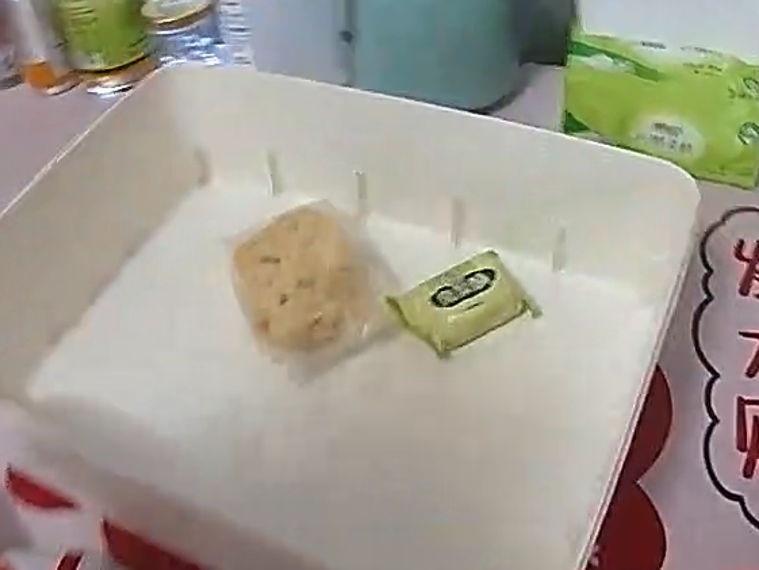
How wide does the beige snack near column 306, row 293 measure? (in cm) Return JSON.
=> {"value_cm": 6.6}
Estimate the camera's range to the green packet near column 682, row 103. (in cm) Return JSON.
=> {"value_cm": 44.9}
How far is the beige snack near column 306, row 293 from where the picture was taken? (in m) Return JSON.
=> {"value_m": 0.409}
